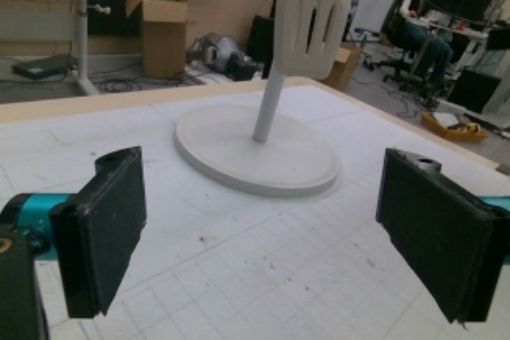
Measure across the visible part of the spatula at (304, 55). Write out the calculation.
Real size ≈ 6.3 cm
Edge pixels: (274, 50), (332, 60)
Size in pixels = √((332 − 274)² + (60 − 50)²) = 59 px
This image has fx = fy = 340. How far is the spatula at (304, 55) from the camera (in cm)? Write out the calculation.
Depth = focal length × real size ÷ size in pixels = 340 × 6.3 ÷ 59 = 36.3 cm
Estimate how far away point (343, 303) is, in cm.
24.4
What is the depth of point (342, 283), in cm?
26.2
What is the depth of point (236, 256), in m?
0.264
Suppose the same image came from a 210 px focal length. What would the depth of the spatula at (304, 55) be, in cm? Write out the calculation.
Depth = focal length × real size ÷ size in pixels = 210 × 6.3 ÷ 59 = 22.4 cm
